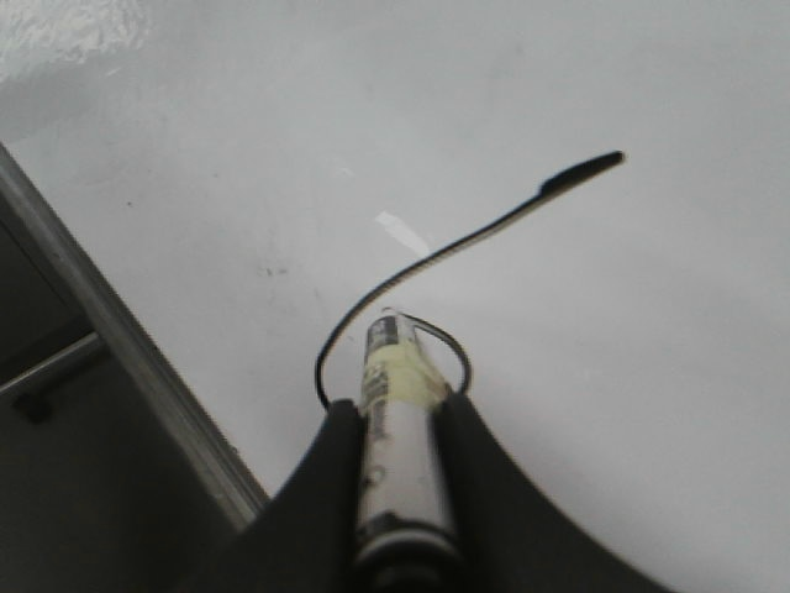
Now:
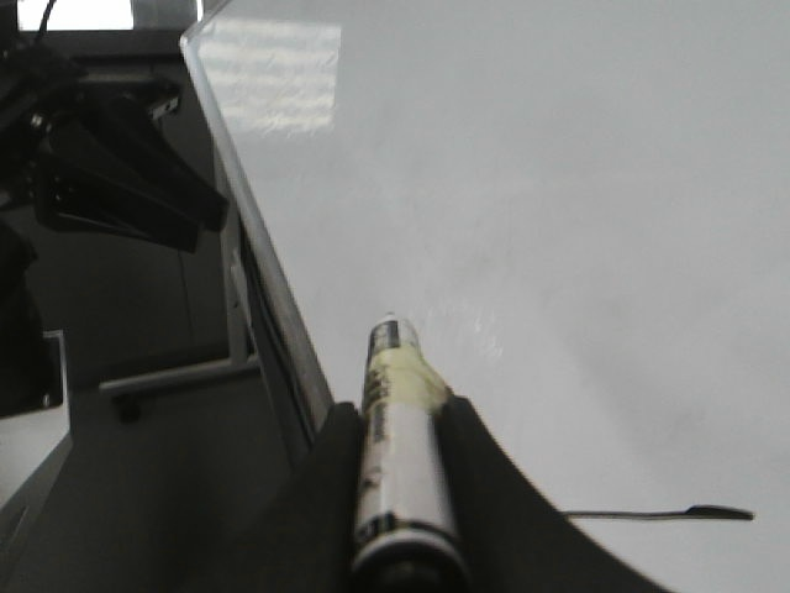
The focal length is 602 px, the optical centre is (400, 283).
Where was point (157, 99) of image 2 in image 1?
moved
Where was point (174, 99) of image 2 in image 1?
moved
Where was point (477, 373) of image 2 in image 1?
[234, 116]
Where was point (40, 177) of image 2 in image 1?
moved
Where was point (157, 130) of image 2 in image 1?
moved
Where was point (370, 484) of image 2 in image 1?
on the gripper
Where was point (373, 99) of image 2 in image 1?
out of view
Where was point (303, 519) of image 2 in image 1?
on the gripper
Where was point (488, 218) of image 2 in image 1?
out of view
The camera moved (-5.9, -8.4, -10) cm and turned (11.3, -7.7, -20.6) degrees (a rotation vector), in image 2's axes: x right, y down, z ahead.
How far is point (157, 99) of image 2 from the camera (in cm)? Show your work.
Match in image 1: it moved, so can't triangulate
Depth by eye ≈ 29.7 cm
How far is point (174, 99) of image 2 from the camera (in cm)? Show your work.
Match in image 1: it moved, so can't triangulate
Depth by eye ≈ 30.5 cm
